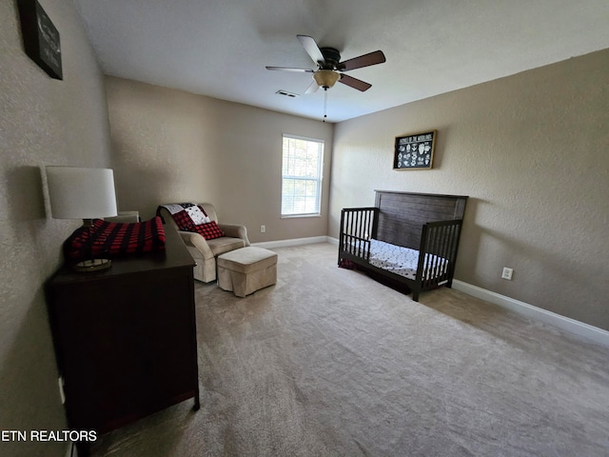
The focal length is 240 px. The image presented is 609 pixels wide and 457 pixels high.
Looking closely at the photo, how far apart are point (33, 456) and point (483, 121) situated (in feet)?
13.0

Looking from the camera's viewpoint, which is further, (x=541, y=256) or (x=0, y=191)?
(x=541, y=256)

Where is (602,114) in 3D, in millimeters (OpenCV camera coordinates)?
(2479, -945, 2002)

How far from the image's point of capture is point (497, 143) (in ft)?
8.59

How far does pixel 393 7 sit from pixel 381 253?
2500 mm

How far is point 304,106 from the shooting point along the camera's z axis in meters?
3.75

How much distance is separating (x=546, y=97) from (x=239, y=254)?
11.2 ft

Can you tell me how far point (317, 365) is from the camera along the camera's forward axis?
1.70 m

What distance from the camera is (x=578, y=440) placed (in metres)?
1.27

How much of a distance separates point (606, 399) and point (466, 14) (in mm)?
2664

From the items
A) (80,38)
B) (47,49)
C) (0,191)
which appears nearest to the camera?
(0,191)

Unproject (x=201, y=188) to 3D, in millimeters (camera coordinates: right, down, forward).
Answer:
(-1570, -615, 3664)

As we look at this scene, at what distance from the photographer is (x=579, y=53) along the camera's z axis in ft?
6.70

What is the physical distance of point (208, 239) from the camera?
3.16 metres

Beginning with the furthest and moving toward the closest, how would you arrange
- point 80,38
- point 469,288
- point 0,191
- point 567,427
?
point 469,288, point 80,38, point 567,427, point 0,191

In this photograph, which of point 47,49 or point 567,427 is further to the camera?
point 567,427

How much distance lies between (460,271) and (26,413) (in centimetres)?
363

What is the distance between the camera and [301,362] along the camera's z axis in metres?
1.72

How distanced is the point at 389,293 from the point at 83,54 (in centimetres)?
360

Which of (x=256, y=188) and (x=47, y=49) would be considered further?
(x=256, y=188)

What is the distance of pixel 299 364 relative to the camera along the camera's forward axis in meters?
1.70

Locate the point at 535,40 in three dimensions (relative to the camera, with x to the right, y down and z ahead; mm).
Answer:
(1809, -1473, 1889)

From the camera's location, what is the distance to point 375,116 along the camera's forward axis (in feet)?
13.0
